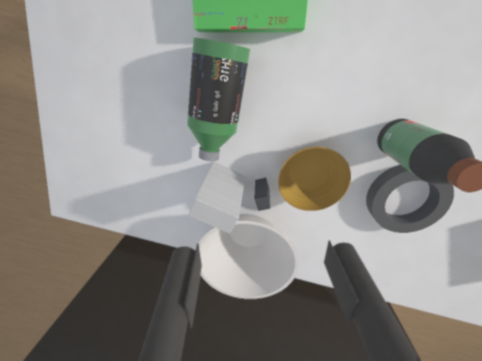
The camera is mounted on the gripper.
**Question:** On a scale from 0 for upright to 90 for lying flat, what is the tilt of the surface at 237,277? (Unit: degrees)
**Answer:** 26

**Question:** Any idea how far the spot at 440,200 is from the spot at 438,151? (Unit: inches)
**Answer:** 6

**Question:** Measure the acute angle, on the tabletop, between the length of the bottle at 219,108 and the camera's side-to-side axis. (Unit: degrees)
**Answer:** 80

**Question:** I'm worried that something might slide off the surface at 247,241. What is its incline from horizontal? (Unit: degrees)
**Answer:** 0

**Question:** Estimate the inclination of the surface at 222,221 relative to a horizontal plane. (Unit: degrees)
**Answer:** 0

